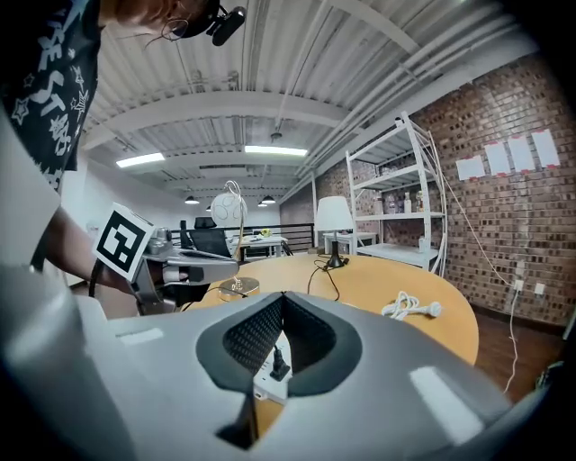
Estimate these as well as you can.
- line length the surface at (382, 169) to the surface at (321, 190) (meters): 1.70
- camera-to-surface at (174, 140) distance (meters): 1.96
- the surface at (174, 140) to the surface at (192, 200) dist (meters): 2.14
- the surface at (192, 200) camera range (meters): 3.76
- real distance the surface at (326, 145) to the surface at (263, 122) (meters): 1.29
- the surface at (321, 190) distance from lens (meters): 3.25
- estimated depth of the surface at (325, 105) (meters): 1.56
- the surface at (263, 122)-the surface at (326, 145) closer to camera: surface at (263, 122)
